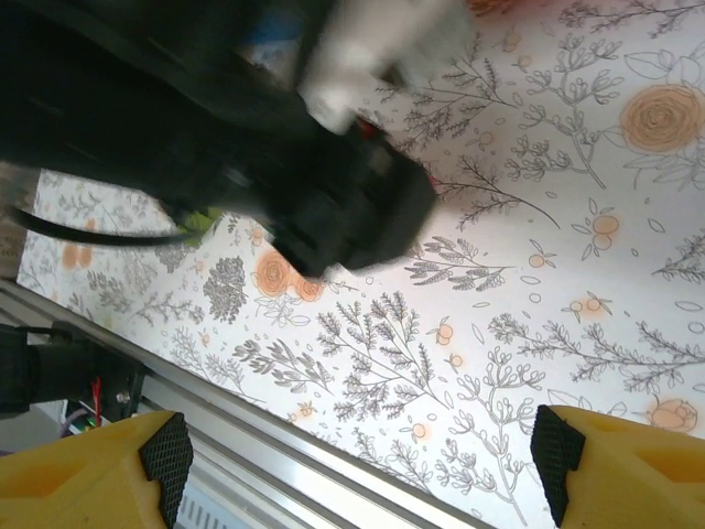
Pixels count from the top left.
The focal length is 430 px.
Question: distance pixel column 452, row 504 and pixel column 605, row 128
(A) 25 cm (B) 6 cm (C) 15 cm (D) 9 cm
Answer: A

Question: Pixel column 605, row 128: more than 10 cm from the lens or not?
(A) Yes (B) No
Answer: A

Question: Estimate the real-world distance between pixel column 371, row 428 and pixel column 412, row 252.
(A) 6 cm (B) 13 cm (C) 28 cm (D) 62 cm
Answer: B

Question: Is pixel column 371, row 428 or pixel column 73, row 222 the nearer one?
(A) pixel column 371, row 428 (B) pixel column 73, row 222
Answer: A

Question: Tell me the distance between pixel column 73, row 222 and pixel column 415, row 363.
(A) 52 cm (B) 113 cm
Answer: A

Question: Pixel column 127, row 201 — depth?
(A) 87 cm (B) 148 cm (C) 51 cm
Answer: C

